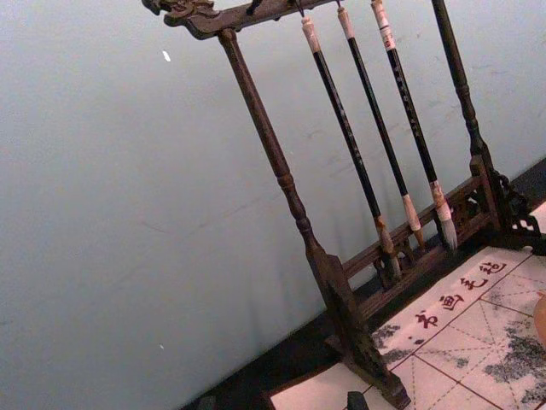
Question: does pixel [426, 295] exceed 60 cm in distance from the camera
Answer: no

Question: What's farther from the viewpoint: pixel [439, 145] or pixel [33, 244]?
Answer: pixel [439, 145]

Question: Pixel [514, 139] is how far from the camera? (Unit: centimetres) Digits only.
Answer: 53

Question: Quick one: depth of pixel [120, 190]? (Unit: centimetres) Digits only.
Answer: 34

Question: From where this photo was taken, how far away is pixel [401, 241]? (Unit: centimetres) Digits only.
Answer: 30

